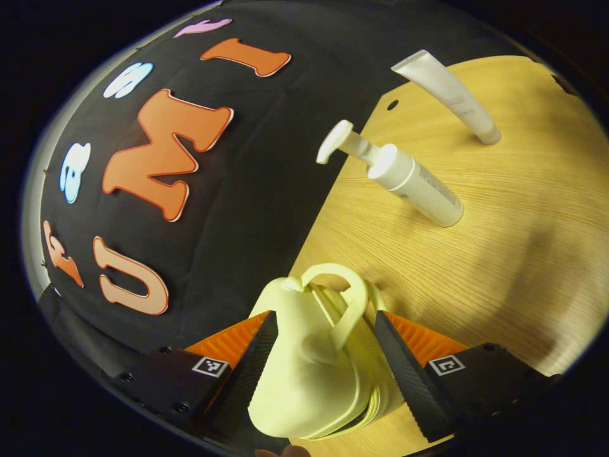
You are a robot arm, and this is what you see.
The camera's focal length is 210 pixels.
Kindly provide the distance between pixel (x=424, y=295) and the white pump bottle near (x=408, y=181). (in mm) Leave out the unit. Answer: 168
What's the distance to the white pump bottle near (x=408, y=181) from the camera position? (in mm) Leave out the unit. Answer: 178
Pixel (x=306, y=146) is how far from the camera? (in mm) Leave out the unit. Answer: 572
